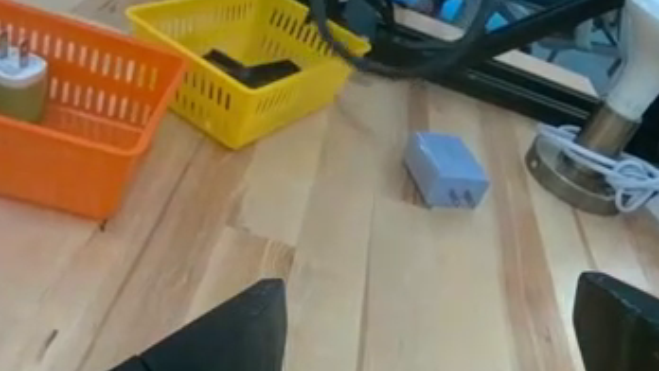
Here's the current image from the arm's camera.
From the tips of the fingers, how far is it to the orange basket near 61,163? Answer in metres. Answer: 0.250 metres.
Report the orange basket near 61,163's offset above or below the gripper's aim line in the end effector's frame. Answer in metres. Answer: Down by 0.033 metres.
